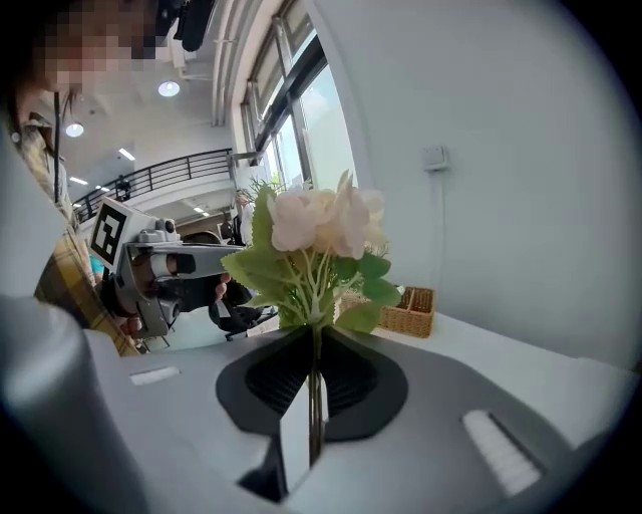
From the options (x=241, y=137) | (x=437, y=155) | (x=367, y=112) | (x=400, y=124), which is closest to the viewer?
(x=437, y=155)

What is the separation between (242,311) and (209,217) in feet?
20.50

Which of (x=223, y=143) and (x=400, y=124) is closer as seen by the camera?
(x=400, y=124)

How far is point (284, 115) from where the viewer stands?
151.8 cm

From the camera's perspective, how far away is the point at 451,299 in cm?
47.9

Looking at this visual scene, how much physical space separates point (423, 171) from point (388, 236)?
317mm

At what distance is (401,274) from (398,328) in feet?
1.14

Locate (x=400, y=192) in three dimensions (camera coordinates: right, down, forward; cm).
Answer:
(33.3, -24.2, 55.6)

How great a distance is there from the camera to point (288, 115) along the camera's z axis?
1500mm

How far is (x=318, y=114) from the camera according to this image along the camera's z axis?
45.21 inches

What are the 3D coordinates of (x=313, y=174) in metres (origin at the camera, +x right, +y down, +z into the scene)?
(-0.059, -0.821, 1.517)

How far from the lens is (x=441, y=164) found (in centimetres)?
37.4

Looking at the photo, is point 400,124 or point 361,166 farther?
point 361,166

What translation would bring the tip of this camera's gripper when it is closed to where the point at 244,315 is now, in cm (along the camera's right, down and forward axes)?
(-58.6, 45.7, 97.8)

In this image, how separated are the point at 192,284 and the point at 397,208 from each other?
693mm

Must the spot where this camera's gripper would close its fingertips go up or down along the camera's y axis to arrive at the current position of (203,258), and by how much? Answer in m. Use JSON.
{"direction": "up", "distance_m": 0.046}

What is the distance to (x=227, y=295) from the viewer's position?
3.352ft

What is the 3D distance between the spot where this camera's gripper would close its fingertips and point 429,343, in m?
0.41

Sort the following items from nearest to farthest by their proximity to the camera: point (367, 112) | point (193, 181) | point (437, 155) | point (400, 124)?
point (437, 155) < point (400, 124) < point (367, 112) < point (193, 181)

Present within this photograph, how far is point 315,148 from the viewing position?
1353mm

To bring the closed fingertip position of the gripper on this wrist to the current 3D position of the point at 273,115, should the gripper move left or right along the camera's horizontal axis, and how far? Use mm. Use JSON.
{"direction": "left", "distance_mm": 603}

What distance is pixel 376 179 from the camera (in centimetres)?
62.3

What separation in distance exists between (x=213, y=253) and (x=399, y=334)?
47.9cm

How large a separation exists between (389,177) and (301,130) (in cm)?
133.7

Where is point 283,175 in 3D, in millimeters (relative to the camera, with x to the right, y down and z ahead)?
(-528, -1129, 2087)

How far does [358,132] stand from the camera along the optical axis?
0.59 m

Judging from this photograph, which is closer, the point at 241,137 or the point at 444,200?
the point at 444,200
